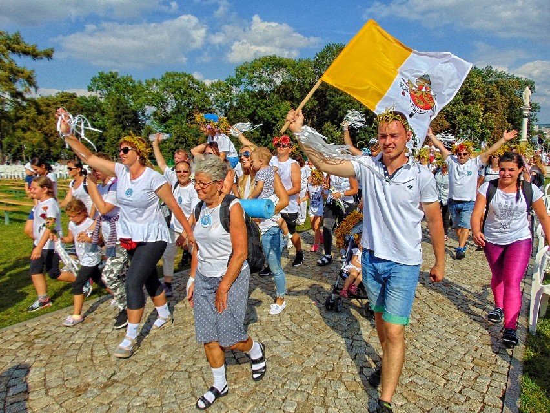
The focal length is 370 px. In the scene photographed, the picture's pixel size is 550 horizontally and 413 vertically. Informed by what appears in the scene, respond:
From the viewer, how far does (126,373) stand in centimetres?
362

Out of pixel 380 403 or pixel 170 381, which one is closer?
pixel 380 403

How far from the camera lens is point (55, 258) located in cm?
521

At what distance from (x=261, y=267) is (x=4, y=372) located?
2.82 metres

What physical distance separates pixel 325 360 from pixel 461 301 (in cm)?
280

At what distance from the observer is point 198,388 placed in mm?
3348

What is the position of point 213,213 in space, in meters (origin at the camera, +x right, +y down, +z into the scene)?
(-0.51, 0.06, 3.06)

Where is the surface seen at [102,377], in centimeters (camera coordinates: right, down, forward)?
(-167, 166, 355)

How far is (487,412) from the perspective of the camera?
306cm

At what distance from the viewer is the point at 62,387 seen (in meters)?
3.41

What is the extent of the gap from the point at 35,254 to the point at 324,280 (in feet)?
14.2

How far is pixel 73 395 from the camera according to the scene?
331 centimetres

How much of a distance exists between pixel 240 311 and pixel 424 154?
180 inches

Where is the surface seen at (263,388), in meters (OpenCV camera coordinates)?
(-0.11, 1.67, 3.37)

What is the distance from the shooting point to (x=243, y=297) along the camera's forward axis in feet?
10.3

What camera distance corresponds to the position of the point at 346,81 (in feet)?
12.5

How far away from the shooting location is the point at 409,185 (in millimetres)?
2855

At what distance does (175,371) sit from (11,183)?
18.7 meters

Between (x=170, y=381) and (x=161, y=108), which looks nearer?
(x=170, y=381)

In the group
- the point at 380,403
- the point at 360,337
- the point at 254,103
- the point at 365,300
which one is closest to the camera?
the point at 380,403

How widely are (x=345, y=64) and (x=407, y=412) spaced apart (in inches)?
130

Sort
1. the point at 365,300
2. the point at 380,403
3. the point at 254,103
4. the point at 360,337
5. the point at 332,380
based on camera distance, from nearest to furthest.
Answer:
the point at 380,403 → the point at 332,380 → the point at 360,337 → the point at 365,300 → the point at 254,103

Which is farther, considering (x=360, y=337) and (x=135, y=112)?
(x=135, y=112)
